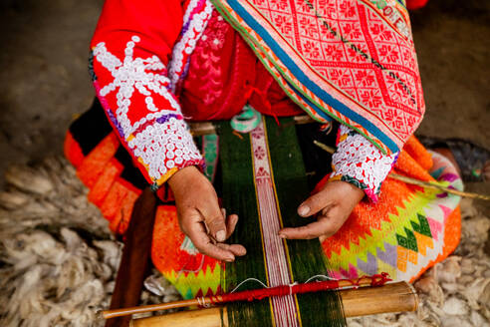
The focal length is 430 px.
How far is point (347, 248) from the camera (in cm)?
92.7
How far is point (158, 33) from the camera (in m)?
0.850
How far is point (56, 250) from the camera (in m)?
1.045
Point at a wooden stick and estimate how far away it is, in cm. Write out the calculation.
Location: (205, 301)
Edge pixels: (102, 313), (370, 279)
Apparent span = sqrt((370 - 102)^2 + (313 - 279)^2) = 270 px
Physical span: about 48.0 cm
Distance from the camera = focal length * physical span / apparent span = 430 * 48.0 / 270 = 76.4 cm
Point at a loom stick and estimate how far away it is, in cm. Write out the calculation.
Location: (251, 295)
Edge pixels: (102, 313), (388, 279)
Apparent span = sqrt((388 - 102)^2 + (313 - 279)^2) = 288 px
Physical span: about 51.0 cm
Distance from the camera = focal length * physical span / apparent span = 430 * 51.0 / 288 = 76.1 cm
